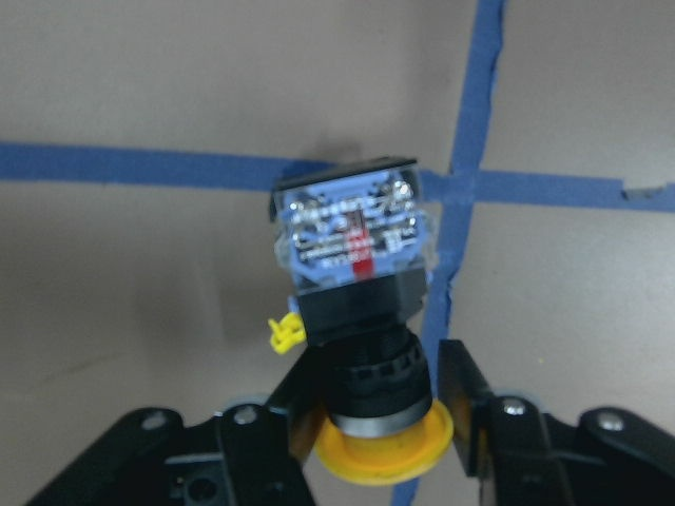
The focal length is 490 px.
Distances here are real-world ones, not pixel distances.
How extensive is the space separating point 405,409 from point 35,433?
0.115m

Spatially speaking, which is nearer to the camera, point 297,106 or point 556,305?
point 297,106

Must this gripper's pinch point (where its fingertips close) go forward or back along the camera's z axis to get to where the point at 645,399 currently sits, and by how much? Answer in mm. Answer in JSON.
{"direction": "forward", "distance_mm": 31}

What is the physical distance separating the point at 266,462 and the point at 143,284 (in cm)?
7.4

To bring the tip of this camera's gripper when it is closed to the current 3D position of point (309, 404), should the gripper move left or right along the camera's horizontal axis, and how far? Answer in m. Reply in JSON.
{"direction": "left", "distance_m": 0.020}

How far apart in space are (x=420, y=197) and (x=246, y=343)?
7.5 centimetres

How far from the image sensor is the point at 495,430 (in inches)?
4.09

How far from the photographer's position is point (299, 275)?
11.1cm

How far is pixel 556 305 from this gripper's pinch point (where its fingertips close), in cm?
6.5

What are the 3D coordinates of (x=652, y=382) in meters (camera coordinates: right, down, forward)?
(0.117, 0.050, 0.188)

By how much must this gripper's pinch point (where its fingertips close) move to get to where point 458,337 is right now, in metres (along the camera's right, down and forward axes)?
(0.026, -0.010, 0.007)

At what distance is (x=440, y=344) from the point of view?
0.153 meters

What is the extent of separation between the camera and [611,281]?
171mm

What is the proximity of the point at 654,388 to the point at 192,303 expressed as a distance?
17.4 cm

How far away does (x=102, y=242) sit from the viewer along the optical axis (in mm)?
137

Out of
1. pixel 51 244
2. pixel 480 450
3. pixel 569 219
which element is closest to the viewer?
pixel 480 450

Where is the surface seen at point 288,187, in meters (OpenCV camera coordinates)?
(-0.013, -0.014, 0.111)

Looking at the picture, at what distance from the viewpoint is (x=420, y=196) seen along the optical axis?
0.368ft

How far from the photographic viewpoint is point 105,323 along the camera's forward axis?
0.476ft

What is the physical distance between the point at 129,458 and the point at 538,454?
0.077 metres

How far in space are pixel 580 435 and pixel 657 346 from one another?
105 mm

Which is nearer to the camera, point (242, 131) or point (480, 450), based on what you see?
point (480, 450)

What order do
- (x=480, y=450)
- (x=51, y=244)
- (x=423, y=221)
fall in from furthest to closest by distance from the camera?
(x=51, y=244)
(x=423, y=221)
(x=480, y=450)

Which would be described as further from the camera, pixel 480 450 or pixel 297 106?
pixel 297 106

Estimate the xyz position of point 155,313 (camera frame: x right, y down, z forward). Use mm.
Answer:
(-57, 18, 147)

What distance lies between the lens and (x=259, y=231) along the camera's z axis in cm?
14.3

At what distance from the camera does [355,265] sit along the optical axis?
0.111 meters
